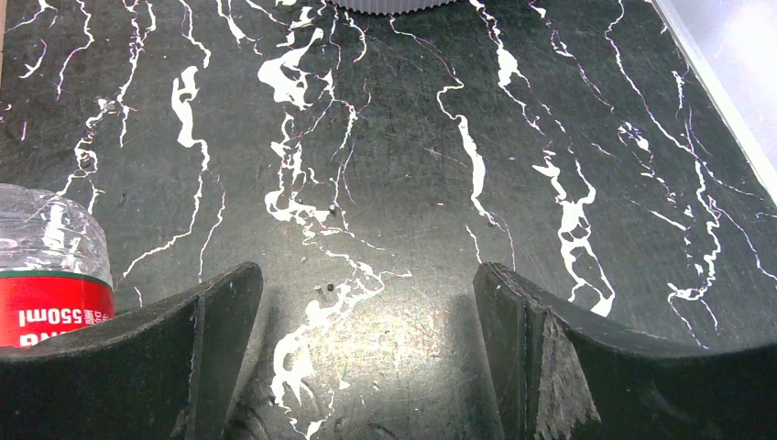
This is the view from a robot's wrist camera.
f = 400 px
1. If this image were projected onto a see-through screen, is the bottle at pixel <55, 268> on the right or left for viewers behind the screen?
right
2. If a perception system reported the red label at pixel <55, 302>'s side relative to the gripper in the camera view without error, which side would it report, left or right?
left
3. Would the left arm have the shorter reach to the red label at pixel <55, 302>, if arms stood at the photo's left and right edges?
yes
